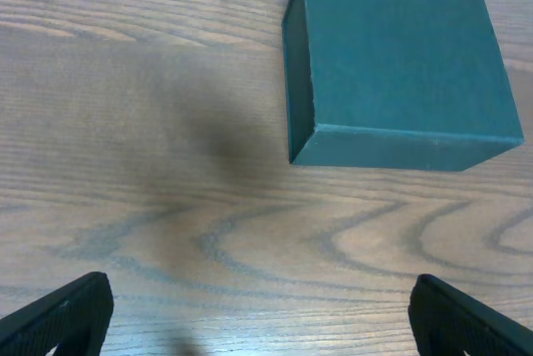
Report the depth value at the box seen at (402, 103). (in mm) about 281 mm
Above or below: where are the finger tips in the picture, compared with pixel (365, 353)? above
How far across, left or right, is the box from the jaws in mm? right: 125 mm
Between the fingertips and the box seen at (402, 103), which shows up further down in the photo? the fingertips
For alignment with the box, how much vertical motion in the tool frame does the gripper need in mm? up: 4 mm
